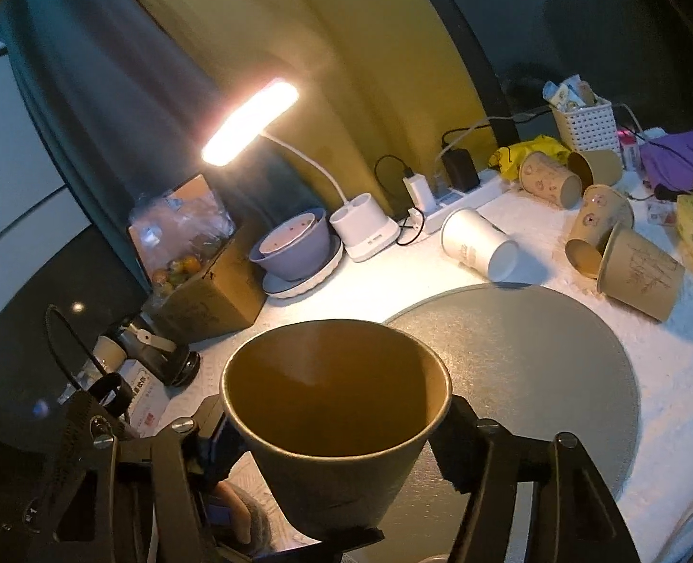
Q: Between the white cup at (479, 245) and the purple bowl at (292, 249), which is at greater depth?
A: The purple bowl is the farther one.
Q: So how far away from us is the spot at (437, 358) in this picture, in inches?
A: The depth is 3.7 in.
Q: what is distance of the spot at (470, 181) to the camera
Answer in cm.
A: That's 44.2 cm.
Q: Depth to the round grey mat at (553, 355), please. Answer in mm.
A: Around 202 mm.
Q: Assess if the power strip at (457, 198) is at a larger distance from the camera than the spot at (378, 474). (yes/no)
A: yes
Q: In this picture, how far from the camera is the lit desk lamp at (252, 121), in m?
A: The lit desk lamp at (252, 121) sits about 0.328 m away.
